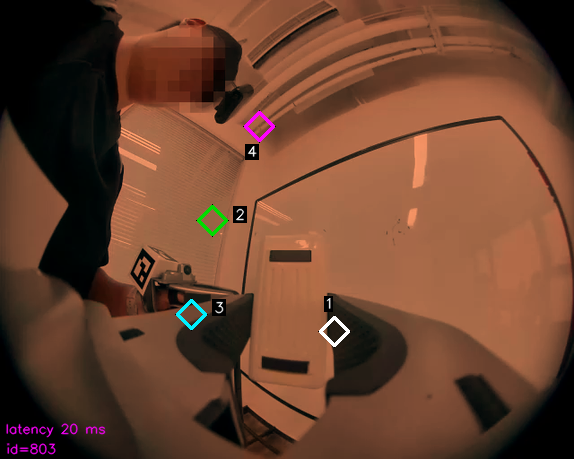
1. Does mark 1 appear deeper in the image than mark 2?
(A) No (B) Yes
(A)
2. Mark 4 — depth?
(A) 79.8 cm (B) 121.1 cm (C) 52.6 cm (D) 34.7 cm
(B)
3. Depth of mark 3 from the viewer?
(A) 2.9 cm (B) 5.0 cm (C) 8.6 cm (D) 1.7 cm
(B)
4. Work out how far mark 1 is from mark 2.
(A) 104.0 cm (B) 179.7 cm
(A)
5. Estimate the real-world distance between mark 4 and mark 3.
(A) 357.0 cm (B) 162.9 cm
(B)
